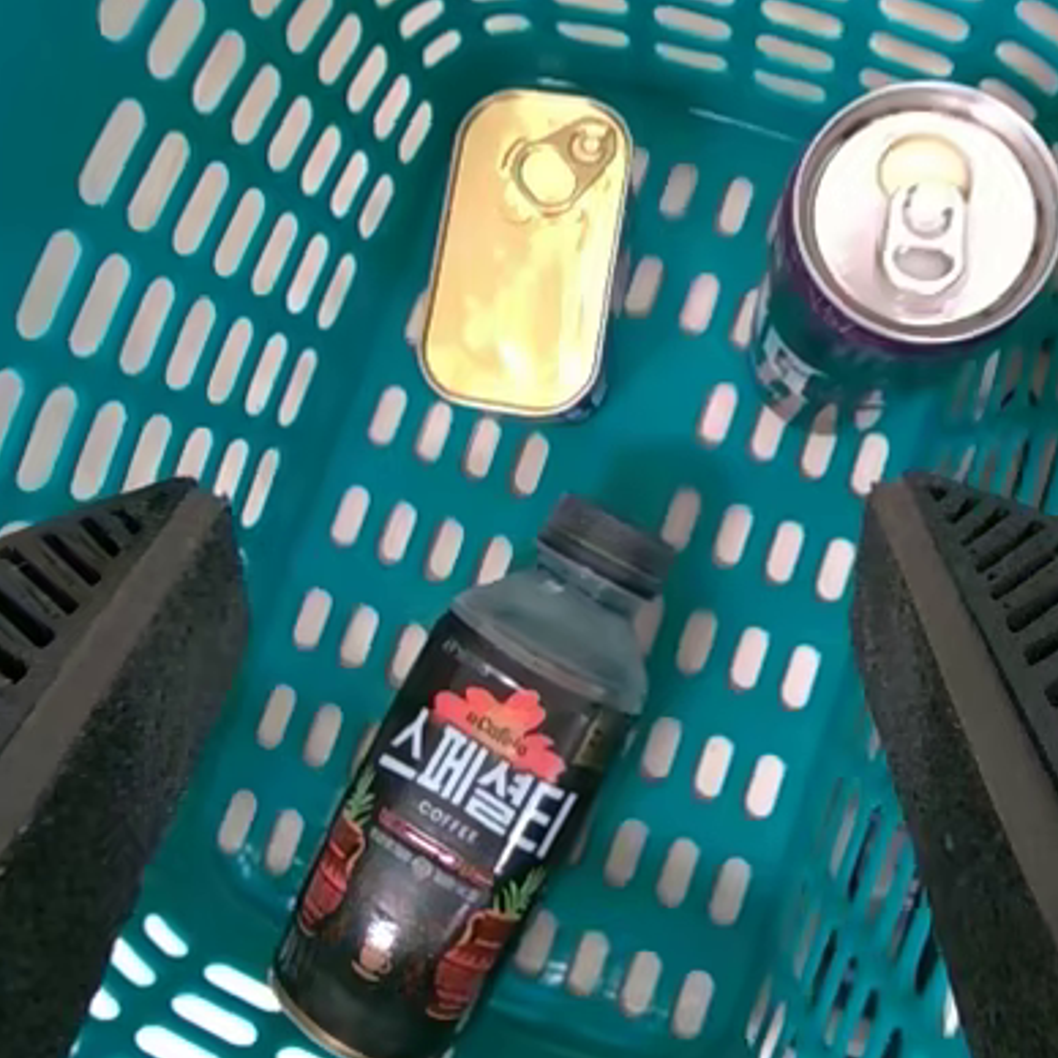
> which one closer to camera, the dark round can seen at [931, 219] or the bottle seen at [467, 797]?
The dark round can
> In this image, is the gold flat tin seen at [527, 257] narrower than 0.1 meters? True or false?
True
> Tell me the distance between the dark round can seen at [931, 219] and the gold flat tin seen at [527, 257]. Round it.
0.14 meters
